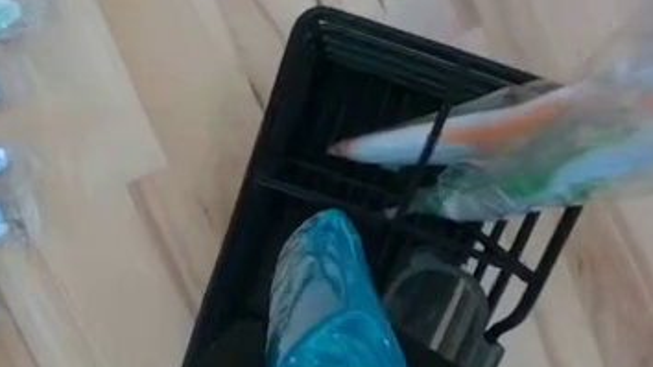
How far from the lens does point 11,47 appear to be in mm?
241

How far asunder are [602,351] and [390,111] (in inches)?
5.06

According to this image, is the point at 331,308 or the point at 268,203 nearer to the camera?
the point at 331,308

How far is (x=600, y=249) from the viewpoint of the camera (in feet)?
0.796

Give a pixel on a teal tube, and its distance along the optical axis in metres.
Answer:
[316,316], 0.090 metres

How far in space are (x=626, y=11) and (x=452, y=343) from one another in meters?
0.144

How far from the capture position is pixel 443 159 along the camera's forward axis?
0.534ft

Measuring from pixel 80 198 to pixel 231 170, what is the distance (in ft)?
0.219

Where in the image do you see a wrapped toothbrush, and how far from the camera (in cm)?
(554,117), 12.0 cm

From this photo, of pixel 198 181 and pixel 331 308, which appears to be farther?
pixel 198 181

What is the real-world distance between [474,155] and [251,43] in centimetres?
11.9

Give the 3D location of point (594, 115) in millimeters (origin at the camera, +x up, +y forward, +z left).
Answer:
(11, 106, -44)

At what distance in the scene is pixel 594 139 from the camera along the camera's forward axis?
104 mm

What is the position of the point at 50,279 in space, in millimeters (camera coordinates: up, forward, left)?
(-42, 250, 121)

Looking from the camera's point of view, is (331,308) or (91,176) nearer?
(331,308)

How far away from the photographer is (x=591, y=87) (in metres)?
0.112

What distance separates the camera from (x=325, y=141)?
226 mm

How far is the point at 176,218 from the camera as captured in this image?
0.246 meters

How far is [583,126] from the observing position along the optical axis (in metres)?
0.109

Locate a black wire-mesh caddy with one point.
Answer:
(355,107)
